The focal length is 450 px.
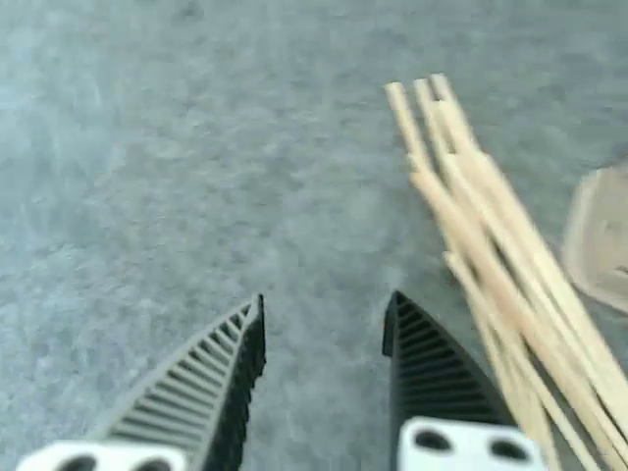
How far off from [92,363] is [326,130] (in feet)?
0.515

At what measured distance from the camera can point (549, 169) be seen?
230 millimetres

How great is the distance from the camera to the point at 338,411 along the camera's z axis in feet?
0.670

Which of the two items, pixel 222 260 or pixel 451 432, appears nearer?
pixel 451 432

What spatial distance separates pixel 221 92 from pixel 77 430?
174mm

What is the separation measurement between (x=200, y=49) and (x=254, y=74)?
3.3 cm

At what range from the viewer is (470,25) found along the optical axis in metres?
0.250

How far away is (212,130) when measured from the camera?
22.6 cm

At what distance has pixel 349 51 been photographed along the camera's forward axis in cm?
24.0

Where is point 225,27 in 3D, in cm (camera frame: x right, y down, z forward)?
(-4.4, -11.2, 24.3)

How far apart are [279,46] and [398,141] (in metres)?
0.082

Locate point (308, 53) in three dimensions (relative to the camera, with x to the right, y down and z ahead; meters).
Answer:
(0.002, -0.096, 0.238)

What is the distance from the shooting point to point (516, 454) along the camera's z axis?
7.4 centimetres

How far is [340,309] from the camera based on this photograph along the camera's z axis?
0.209 metres

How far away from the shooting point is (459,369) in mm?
97

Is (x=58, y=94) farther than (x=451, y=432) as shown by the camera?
Yes

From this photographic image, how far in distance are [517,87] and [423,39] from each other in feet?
0.186

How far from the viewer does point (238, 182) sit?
22.0 cm

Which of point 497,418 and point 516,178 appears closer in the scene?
point 497,418

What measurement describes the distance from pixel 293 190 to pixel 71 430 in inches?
5.81

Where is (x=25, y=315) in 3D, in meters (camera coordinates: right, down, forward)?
(-0.129, 0.037, 0.206)
